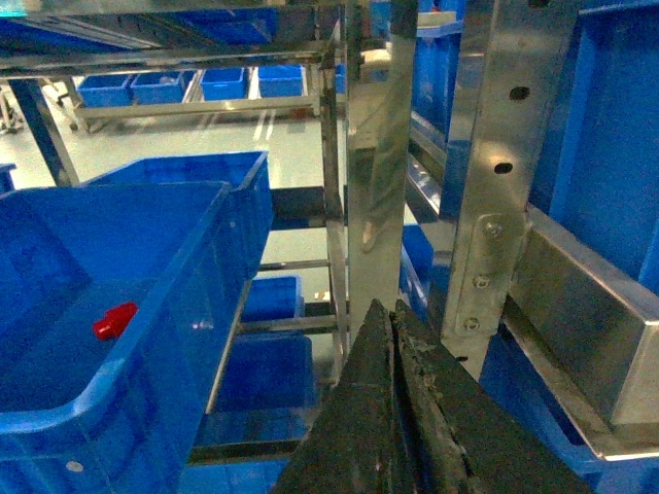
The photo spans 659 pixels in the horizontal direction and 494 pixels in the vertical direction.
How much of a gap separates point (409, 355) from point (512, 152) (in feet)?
0.804

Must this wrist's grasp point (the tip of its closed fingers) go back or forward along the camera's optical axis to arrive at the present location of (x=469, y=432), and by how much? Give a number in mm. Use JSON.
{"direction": "back", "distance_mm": 38}

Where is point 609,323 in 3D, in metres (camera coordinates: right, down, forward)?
(0.156, 0.038, 0.234)

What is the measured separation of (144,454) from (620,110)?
1.322 ft

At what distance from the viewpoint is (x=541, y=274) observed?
0.301 meters

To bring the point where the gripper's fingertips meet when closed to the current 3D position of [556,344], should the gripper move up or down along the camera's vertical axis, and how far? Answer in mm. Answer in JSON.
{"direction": "down", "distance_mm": 38}

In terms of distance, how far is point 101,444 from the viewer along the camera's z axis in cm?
26.0

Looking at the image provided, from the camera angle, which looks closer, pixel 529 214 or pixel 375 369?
pixel 375 369

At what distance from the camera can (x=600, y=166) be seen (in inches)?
10.53

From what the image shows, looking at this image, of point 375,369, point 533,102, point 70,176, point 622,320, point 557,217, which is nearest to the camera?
point 375,369

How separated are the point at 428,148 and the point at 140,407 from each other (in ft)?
1.608

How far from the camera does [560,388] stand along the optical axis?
0.972 ft

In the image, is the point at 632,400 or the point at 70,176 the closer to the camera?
the point at 632,400

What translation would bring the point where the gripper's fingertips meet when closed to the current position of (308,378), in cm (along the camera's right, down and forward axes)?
(-6.8, 24.4, 81.0)

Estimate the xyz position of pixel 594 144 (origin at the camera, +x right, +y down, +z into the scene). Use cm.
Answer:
(17.1, -7.5, 27.1)

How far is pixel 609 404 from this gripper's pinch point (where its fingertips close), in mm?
211

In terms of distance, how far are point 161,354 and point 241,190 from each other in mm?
372

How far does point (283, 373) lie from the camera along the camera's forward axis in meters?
0.992

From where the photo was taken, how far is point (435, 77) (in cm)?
75.9

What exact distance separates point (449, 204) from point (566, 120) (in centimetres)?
9.8

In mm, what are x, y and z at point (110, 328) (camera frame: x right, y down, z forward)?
(-295, 94, 541)

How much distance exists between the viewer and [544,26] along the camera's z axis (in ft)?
0.773

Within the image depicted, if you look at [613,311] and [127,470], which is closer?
[613,311]

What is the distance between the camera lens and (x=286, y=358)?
977 mm

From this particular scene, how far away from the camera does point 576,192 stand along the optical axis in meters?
0.295

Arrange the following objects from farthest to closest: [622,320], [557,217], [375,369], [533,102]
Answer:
[557,217] > [533,102] > [622,320] > [375,369]

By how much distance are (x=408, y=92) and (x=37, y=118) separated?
1021mm
